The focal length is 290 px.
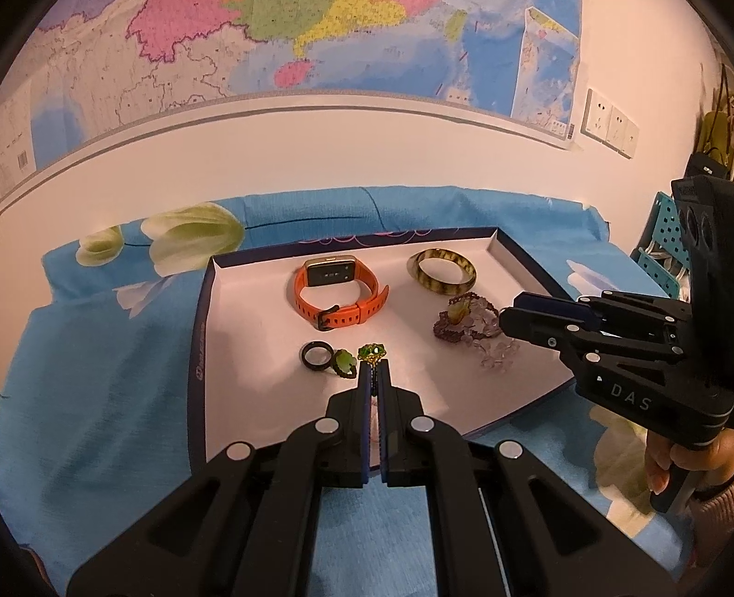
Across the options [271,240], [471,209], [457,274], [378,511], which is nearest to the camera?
[378,511]

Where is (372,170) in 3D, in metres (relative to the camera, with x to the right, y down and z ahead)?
(0.006, -0.145, 0.301)

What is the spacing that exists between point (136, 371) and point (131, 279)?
139mm

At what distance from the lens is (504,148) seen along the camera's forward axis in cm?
31.8

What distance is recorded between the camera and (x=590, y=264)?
32.1cm

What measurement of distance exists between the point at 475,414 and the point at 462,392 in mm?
18

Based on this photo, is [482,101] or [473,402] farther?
[482,101]

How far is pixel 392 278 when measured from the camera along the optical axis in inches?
9.86

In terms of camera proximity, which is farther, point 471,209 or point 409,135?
point 471,209

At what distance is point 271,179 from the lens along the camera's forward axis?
274 millimetres

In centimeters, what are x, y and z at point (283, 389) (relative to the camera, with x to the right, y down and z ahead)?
(-5.2, 5.6, 16.5)

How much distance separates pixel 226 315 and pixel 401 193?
9.09 inches

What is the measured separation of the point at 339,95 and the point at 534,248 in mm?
297

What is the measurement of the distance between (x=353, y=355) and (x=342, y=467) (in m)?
0.121

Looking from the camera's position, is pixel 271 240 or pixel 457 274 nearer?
pixel 457 274

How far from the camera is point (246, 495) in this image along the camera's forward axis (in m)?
0.056

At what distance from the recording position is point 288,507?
4.9 cm

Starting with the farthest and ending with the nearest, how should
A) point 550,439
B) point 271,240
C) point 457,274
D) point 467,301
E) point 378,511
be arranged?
1. point 271,240
2. point 457,274
3. point 467,301
4. point 550,439
5. point 378,511

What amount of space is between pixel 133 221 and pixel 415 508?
37.4 centimetres

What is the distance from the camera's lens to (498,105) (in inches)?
10.73

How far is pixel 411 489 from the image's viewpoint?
4.99 inches

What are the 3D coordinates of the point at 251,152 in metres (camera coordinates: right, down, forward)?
(-0.119, -0.150, 0.249)

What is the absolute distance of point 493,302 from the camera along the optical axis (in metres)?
0.241
